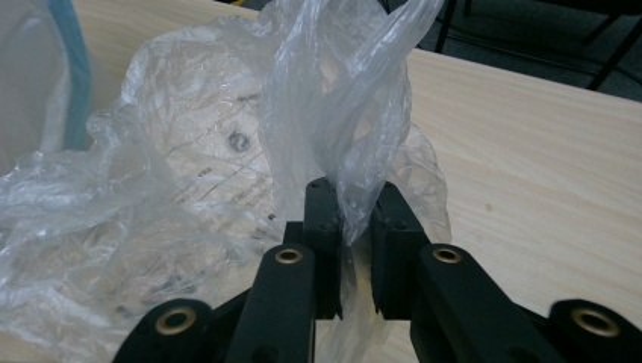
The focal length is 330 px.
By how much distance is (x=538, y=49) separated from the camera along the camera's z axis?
1.17 metres

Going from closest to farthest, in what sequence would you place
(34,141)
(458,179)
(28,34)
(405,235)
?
(405,235) < (28,34) < (34,141) < (458,179)

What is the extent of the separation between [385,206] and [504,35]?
1419mm

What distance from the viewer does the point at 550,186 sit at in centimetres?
27.4

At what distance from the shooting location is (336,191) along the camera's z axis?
0.317ft

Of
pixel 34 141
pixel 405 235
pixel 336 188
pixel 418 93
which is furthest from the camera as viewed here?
pixel 418 93

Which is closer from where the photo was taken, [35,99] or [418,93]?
[35,99]

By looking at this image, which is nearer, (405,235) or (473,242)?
(405,235)

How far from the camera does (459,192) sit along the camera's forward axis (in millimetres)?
280

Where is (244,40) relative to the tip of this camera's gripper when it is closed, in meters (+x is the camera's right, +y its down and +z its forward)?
(-0.058, -0.098, 0.100)

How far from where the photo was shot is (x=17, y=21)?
19.4 centimetres

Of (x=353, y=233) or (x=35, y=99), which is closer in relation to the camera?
(x=353, y=233)

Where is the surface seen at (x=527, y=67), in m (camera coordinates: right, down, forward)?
(0.719, -0.396, 1.134)

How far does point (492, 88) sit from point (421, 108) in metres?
0.08

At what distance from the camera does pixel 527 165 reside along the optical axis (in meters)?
0.28

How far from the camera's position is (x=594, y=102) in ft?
1.01

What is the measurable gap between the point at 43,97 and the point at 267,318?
0.26 meters

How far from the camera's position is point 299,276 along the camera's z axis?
2.56 inches

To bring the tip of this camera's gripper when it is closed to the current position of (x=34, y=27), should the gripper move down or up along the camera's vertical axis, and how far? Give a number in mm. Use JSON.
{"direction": "up", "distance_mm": 102}

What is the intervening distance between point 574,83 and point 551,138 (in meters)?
1.05

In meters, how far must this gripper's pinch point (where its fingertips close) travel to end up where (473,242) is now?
0.19

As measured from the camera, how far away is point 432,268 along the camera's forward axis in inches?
2.65

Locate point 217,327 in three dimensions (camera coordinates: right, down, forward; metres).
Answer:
(-0.020, 0.028, 0.062)

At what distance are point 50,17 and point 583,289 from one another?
41.1 centimetres

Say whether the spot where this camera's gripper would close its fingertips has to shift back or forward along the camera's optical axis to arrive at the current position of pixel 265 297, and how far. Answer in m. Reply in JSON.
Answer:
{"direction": "back", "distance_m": 0.053}

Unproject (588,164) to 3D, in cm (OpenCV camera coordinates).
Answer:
(22.9, -1.5, 28.0)

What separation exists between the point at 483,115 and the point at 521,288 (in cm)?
16.0
